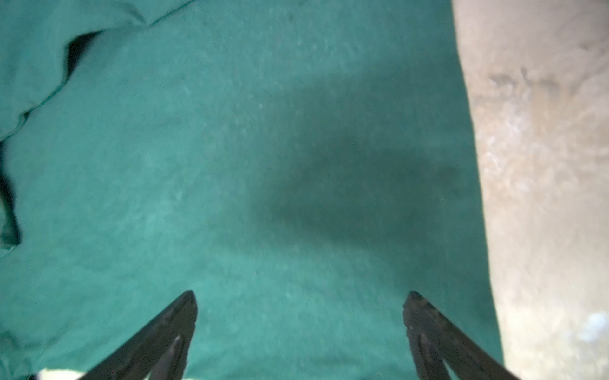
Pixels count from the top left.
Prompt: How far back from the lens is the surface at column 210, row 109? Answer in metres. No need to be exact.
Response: 0.14 m

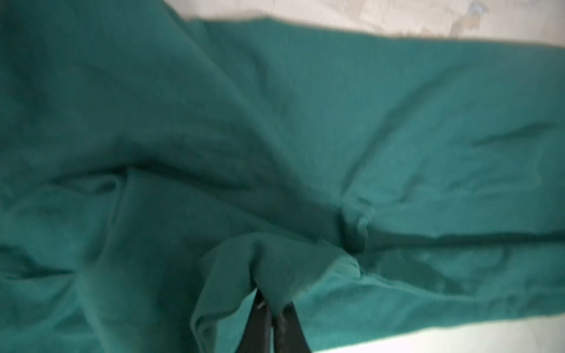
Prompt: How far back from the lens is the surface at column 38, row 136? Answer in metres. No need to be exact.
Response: 0.11 m

